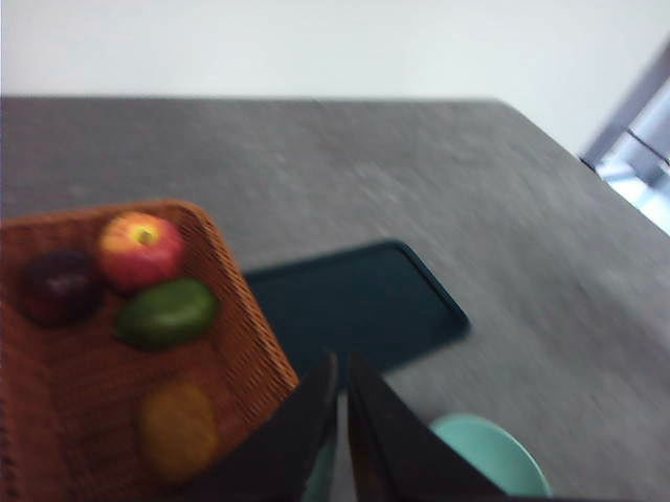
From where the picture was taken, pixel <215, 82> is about 74.1cm away.
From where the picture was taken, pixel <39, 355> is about 38.0cm away.
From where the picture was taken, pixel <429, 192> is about 76.5cm away.
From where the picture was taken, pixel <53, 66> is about 60.2cm away.
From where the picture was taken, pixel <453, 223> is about 72.4cm away.
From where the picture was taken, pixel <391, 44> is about 86.8cm away.
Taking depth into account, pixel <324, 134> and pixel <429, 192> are 20.0cm apart.
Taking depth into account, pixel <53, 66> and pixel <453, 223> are 58.0cm apart.
